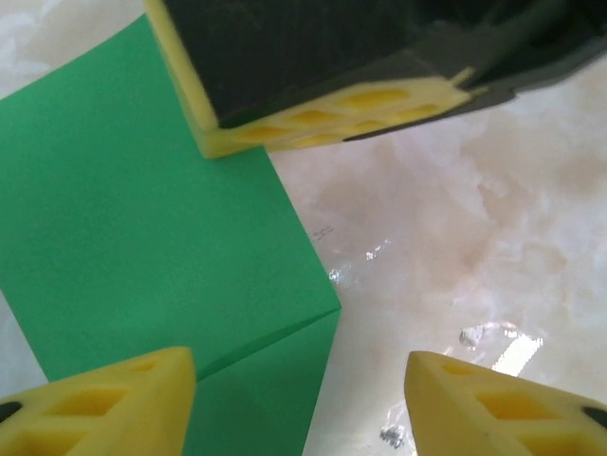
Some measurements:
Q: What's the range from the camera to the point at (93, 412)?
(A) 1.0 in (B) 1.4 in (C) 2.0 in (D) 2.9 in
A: (D)
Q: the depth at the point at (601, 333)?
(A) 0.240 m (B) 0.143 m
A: (B)
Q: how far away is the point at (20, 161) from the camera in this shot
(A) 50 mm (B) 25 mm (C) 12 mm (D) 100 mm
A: (D)
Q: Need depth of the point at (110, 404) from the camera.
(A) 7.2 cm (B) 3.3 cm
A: (A)
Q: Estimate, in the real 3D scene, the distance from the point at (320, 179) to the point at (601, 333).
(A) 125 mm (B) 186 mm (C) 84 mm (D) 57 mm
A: (A)
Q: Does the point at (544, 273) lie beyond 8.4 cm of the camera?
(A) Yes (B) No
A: (A)
